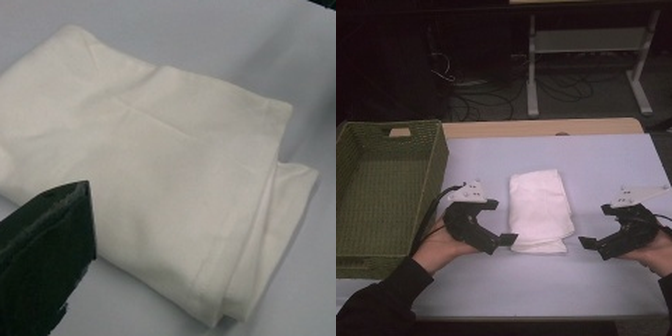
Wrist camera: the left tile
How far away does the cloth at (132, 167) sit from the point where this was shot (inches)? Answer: 8.3 in
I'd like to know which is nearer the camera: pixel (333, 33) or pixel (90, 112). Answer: Pixel (90, 112)
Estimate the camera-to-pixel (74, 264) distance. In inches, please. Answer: 3.3 in
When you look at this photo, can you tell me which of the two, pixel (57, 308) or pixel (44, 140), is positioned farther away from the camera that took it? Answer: Pixel (44, 140)
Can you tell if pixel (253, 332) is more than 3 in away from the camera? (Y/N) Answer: Y
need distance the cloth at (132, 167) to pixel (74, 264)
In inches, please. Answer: 5.1 in
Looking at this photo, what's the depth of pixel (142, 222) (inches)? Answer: 7.3 in
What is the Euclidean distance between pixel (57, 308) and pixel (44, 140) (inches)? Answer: 6.3 in
